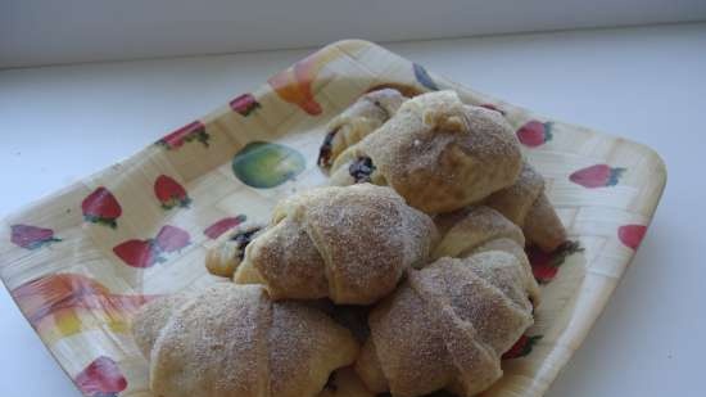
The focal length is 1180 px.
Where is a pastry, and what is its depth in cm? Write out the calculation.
Location: (336, 246)
Edge pixels: (241, 264), (434, 228)
Size in pixels = √((434 − 241)² + (264 − 228)²) = 196 px
Physical size ≈ 8.0 cm
Distance = focal length × physical size ÷ size in pixels = 1180 × 8.0 ÷ 196 = 48.2 cm
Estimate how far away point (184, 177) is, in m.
0.612
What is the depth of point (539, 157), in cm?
60.4
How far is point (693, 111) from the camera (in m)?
0.667
